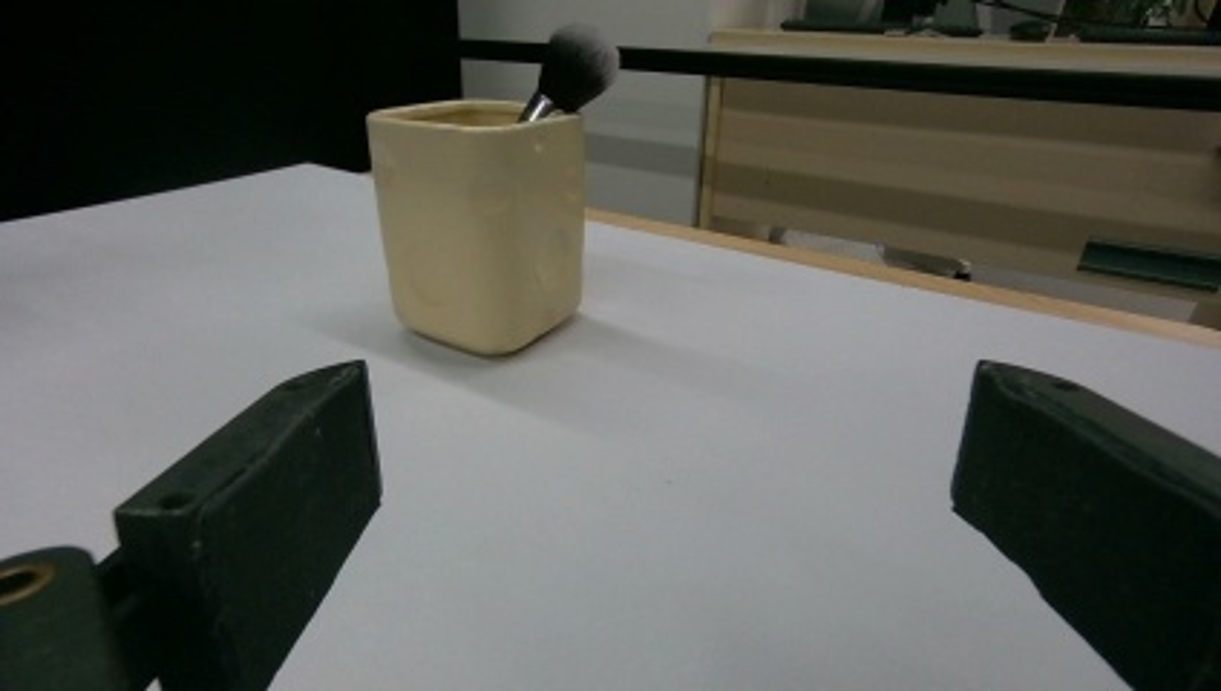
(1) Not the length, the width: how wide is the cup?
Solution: 97 millimetres
